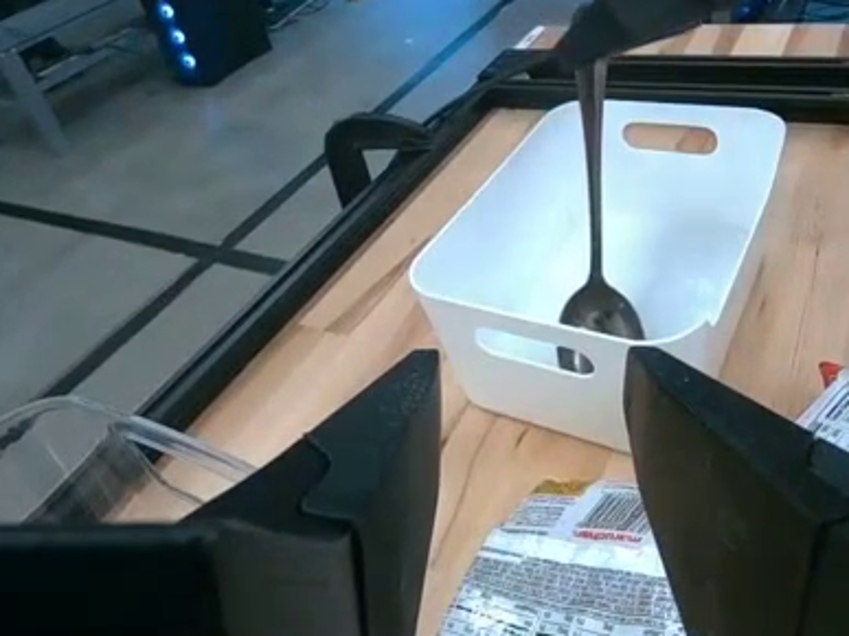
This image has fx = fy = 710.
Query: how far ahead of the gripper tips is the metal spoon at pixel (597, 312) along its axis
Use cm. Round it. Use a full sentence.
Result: In the pointing direction, the distance still to close between the jaws and the metal spoon at pixel (597, 312) is 23 centimeters.
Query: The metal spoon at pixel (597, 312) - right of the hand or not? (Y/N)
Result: Y
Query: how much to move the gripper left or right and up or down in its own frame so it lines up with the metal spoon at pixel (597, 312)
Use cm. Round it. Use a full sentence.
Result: In the gripper's own frame, pointing the fingers straight at the metal spoon at pixel (597, 312) calls for a shift of 5 centimeters to the right and 9 centimeters down.
